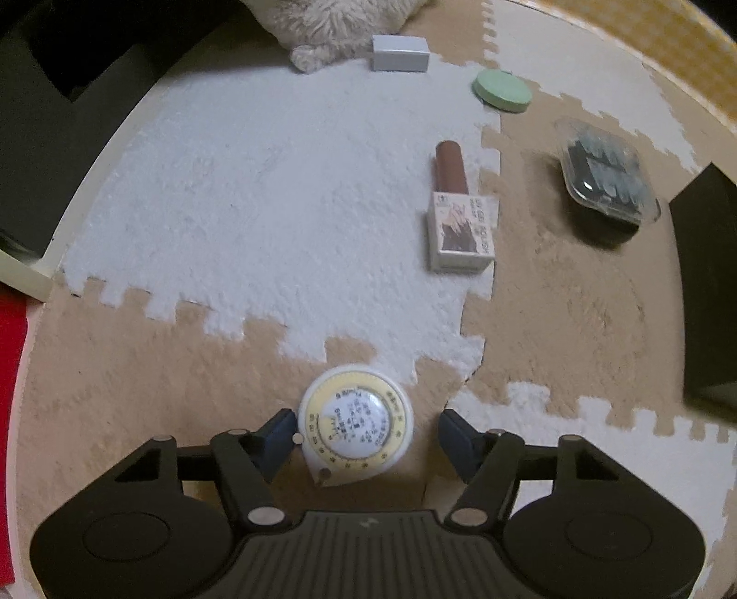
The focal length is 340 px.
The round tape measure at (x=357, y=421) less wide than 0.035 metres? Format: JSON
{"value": false}
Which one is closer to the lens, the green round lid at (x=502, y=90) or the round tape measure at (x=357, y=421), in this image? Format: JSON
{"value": "round tape measure"}
